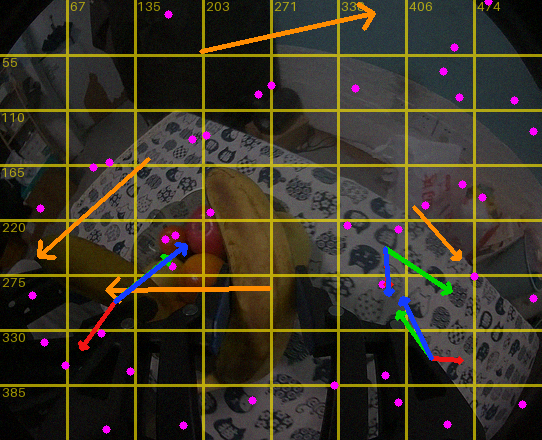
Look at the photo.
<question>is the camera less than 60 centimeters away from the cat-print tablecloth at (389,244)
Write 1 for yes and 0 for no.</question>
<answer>1</answer>
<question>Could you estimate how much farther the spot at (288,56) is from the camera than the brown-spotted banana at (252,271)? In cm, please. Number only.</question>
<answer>55.5</answer>
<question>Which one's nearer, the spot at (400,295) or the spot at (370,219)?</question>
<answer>spot at (400,295)</answer>
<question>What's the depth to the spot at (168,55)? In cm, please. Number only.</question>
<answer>41.5</answer>
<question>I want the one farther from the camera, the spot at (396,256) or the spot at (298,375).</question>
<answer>spot at (396,256)</answer>
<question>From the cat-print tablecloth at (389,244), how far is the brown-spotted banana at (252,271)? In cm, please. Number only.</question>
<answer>21.2</answer>
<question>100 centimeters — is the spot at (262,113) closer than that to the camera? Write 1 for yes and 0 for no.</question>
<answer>1</answer>
